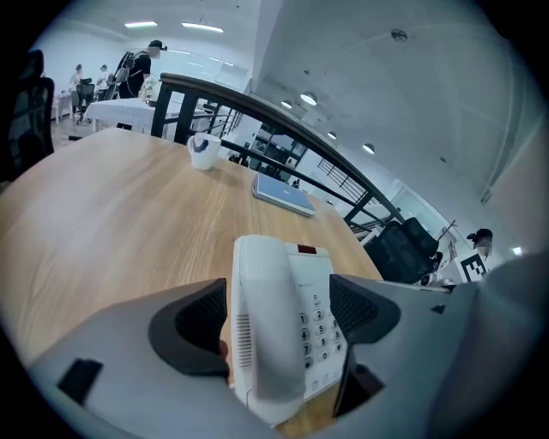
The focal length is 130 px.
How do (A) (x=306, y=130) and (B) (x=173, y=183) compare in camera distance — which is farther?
(A) (x=306, y=130)

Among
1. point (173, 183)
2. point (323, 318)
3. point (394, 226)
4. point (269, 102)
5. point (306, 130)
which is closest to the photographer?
point (323, 318)

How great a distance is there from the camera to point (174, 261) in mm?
147

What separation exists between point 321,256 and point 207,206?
240mm

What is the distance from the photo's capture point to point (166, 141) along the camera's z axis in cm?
35.6

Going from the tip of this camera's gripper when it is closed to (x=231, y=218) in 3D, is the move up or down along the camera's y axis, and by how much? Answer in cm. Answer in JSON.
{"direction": "up", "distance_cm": 5.0}

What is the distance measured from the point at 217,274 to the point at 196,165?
12.35 inches

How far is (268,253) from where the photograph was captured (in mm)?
130

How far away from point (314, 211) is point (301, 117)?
657.2 cm

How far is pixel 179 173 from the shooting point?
0.278 m

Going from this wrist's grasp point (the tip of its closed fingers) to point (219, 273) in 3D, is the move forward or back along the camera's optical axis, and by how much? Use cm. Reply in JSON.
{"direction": "forward", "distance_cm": 6.0}

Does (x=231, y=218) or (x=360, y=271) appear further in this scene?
(x=360, y=271)

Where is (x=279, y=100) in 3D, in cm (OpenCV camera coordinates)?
(15.2, -501.3, 447.9)

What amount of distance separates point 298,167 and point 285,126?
6.414 m

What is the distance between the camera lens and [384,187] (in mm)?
4114

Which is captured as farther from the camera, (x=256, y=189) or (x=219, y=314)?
(x=256, y=189)

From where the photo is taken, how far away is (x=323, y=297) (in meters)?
0.155

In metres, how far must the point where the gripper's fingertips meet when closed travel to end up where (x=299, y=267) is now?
0.064

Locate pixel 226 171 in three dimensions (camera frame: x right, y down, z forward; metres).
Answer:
(-0.165, -0.152, 0.401)

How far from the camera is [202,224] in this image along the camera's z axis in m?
0.216

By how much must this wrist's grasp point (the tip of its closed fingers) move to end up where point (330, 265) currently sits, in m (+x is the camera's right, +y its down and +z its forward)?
(0.082, 0.026, 0.085)

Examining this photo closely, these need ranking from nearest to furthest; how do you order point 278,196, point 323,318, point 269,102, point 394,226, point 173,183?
1. point 323,318
2. point 173,183
3. point 278,196
4. point 394,226
5. point 269,102

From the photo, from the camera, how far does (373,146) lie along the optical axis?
374.4 cm

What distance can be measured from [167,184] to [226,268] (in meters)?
0.229

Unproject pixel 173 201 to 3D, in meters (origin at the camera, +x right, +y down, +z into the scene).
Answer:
(-0.198, -0.029, 0.213)

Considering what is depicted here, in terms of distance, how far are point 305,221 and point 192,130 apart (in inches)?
26.02

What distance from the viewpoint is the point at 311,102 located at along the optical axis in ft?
9.431
